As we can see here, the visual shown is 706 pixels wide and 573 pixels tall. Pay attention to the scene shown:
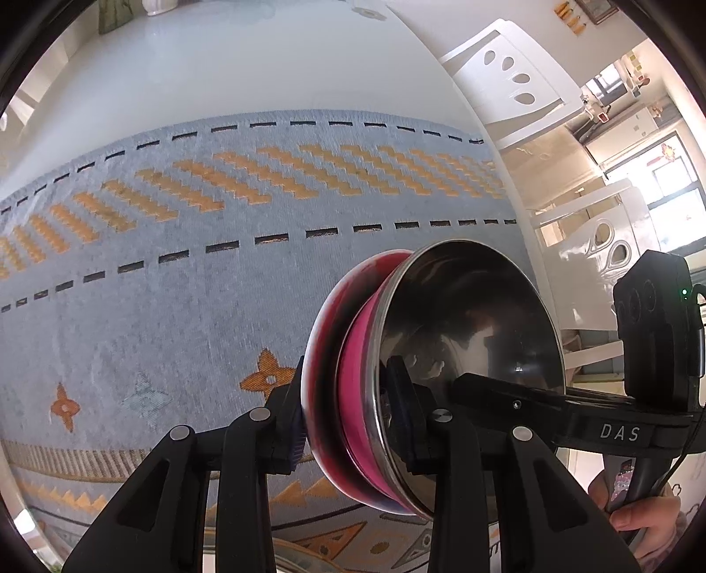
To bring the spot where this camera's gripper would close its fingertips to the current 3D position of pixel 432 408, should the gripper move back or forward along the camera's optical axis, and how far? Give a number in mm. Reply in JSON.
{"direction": "back", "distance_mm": 49}

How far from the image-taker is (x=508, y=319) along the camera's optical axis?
0.14 m

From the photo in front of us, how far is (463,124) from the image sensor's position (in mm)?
312

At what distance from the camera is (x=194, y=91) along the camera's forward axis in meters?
0.20

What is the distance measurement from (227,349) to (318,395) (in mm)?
110

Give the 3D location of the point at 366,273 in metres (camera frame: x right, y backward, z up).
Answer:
(0.007, -0.112, 0.009)

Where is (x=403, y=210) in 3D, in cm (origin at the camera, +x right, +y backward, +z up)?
(4.9, -24.0, 7.7)

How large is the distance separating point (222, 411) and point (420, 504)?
0.15 meters

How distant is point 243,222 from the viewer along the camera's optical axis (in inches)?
7.62

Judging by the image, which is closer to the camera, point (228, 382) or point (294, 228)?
point (228, 382)

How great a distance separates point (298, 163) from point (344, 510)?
0.30m

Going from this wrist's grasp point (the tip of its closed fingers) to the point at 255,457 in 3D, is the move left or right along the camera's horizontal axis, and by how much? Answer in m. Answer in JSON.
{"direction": "left", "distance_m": 0.024}

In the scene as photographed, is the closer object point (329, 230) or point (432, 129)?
point (329, 230)

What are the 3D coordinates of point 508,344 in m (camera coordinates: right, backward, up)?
(0.097, -0.145, -0.031)

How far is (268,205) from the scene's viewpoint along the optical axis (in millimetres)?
202

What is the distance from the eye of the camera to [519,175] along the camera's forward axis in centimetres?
50.3

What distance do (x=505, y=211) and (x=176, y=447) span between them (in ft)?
1.22

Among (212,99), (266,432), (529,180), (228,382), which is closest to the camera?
(266,432)

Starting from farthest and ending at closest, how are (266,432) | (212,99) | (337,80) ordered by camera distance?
(337,80) → (212,99) → (266,432)

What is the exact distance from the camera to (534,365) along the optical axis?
13.6 cm

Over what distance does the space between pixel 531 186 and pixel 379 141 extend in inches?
18.75

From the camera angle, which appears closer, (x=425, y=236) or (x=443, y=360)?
(x=443, y=360)

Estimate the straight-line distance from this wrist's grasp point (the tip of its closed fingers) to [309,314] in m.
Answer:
0.07

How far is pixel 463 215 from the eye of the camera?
264 mm

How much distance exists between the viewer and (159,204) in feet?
0.57

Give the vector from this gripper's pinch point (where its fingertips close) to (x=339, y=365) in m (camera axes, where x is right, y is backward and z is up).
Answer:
(-0.004, 0.031, 0.008)

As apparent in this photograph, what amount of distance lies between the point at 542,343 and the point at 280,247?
0.635 ft
